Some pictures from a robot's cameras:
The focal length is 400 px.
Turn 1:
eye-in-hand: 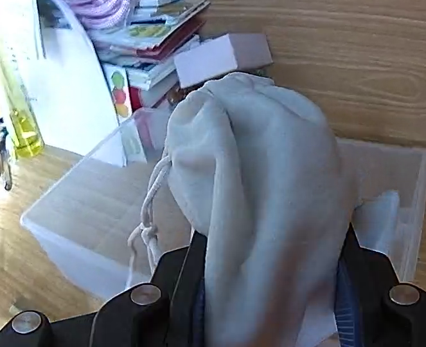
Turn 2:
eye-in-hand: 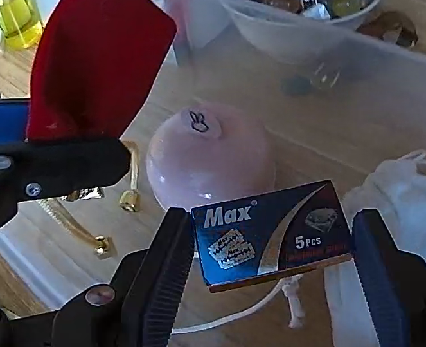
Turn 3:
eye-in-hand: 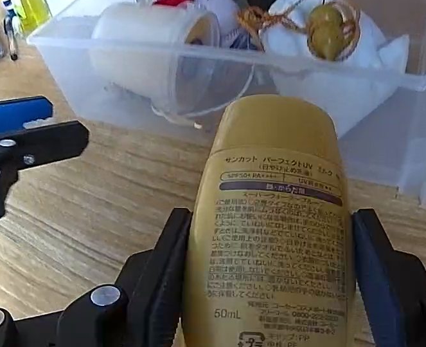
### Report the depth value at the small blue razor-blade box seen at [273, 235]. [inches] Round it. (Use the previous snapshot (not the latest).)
about 5 inches

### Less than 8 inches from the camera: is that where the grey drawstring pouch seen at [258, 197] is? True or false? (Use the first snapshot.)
true

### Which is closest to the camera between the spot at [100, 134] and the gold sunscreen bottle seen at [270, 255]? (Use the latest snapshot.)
the gold sunscreen bottle seen at [270, 255]

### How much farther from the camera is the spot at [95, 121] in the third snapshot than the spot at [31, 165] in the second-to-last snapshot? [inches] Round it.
6 inches

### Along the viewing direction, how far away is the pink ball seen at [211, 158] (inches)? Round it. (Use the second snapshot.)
about 7 inches

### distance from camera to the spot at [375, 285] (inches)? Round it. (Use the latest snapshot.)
about 3 inches

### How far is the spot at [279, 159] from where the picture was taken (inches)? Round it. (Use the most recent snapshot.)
about 4 inches

